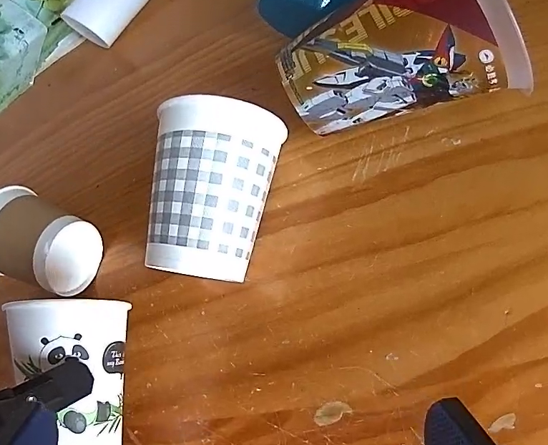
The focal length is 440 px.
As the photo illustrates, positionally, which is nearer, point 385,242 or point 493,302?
point 493,302

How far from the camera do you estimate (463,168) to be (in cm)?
21.0

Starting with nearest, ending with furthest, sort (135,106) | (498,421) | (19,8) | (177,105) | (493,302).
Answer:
(498,421) → (493,302) → (177,105) → (135,106) → (19,8)

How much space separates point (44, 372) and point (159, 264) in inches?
3.02

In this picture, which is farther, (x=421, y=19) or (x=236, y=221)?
(x=236, y=221)

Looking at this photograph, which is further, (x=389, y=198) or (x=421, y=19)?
(x=389, y=198)

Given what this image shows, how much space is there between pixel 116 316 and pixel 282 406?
0.309 feet

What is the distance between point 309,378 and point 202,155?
0.387 ft

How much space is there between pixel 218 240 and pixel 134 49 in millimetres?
257

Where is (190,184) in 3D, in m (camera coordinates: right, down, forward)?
(-0.038, -0.018, 0.202)

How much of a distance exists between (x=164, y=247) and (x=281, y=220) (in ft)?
0.228

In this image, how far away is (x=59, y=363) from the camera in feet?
0.594

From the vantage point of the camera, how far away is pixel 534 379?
16.2 centimetres

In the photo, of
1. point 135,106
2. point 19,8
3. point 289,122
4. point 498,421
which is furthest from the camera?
point 19,8

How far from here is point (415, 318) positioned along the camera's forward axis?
0.641 feet

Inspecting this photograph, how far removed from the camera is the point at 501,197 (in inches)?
7.77

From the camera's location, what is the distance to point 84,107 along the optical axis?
0.373 m

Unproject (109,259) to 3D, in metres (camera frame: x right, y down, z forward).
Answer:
(-0.113, 0.024, 0.290)

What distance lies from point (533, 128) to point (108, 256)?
10.88 inches

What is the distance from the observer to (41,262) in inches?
9.72

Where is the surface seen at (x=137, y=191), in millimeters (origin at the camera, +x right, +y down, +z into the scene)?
(-96, -23, 300)

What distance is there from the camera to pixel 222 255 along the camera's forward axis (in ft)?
0.670

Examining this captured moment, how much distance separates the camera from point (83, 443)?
0.178 meters
